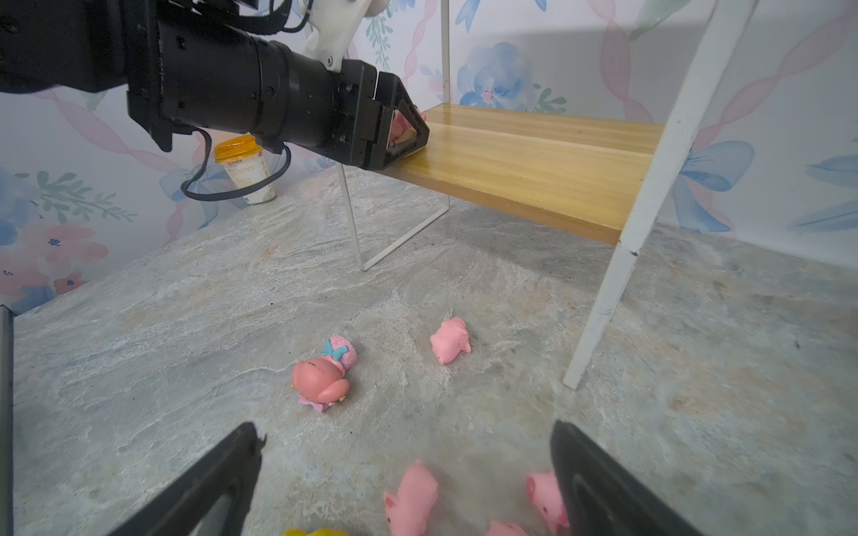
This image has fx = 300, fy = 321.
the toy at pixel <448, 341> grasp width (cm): 3.8
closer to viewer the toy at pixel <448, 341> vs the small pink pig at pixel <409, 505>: small pink pig
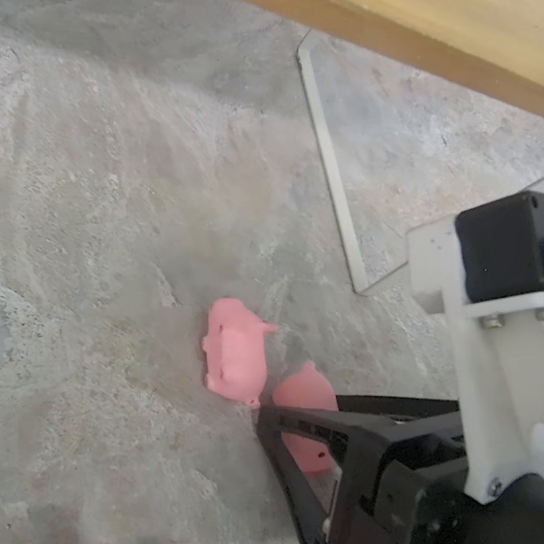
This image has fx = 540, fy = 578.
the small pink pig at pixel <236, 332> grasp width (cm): 3.1
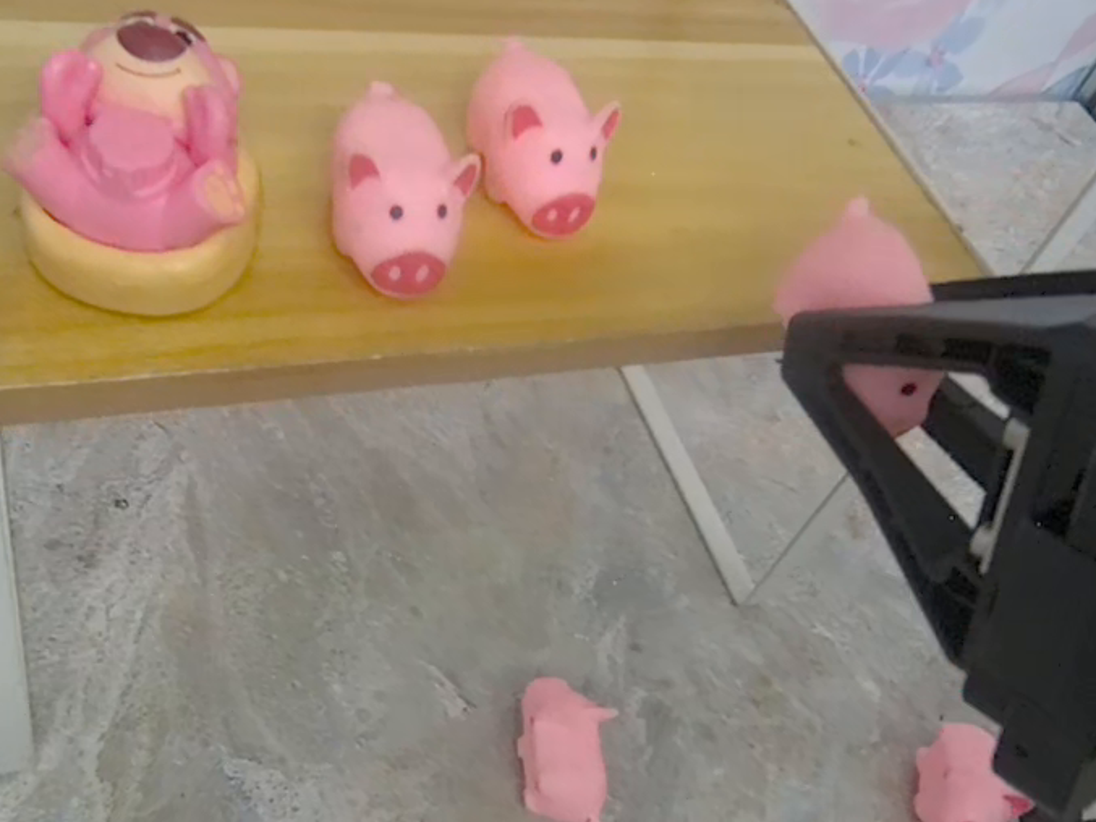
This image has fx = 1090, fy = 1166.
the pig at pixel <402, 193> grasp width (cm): 3.1
